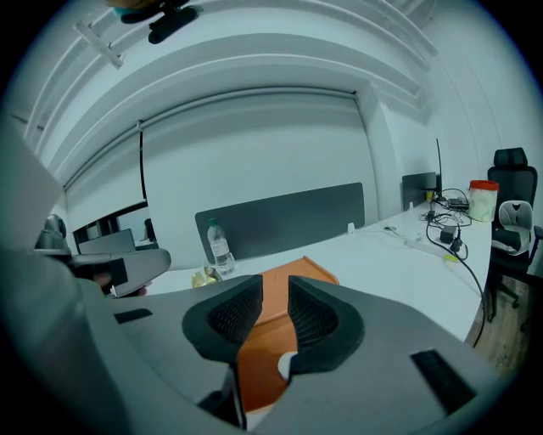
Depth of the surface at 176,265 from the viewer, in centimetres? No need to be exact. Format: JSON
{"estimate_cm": 78}
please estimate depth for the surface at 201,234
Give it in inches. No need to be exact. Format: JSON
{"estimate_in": 20}
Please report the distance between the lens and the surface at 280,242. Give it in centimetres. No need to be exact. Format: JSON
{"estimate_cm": 57}
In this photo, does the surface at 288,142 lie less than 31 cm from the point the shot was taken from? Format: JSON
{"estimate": false}
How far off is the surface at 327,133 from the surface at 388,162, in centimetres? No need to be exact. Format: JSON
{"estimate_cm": 52}
